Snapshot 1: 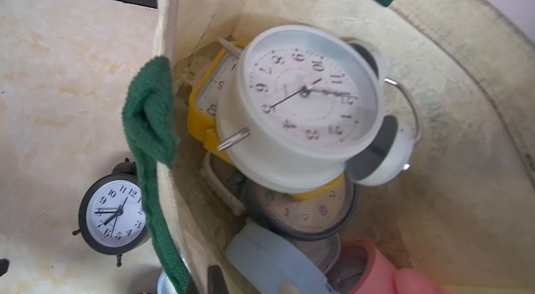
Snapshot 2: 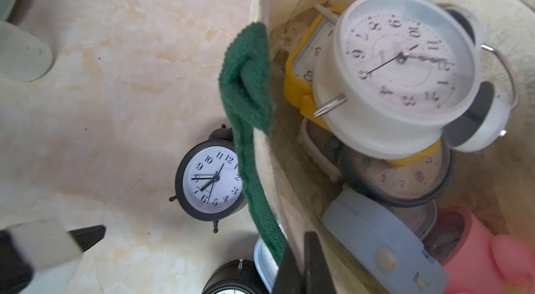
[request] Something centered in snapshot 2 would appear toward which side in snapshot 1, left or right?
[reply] left
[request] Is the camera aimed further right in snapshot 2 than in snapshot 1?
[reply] no
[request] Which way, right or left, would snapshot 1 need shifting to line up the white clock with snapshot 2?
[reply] right
